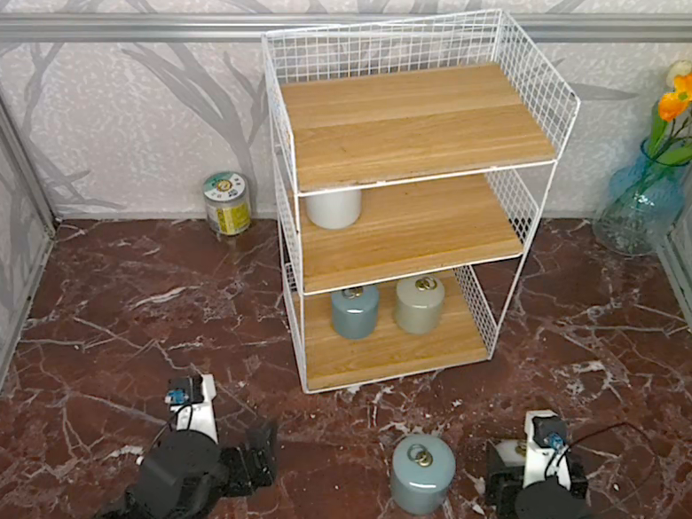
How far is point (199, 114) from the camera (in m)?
1.106
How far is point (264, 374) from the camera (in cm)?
102.1
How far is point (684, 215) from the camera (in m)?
1.231
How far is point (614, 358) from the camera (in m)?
1.038
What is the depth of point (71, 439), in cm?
95.1
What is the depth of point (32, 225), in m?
1.231
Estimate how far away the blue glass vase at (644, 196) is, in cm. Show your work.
Edge pixels: (616, 253), (673, 139)
Physical span ≈ 21.7 cm
Apparent span = √((673 − 616)² + (253 − 139)²) = 127 px
Focal length ≈ 650 px
Distance from the camera = focal length × physical span ÷ apparent span = 650 × 21.7 ÷ 127 = 111.1 cm
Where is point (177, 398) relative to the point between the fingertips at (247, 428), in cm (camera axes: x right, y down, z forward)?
-5.9, -6.0, -12.3
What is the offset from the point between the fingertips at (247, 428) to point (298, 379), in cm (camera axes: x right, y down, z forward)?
5.4, -3.2, 18.1
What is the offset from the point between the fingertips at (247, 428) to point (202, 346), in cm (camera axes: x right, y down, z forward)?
-10.4, -7.5, 24.0
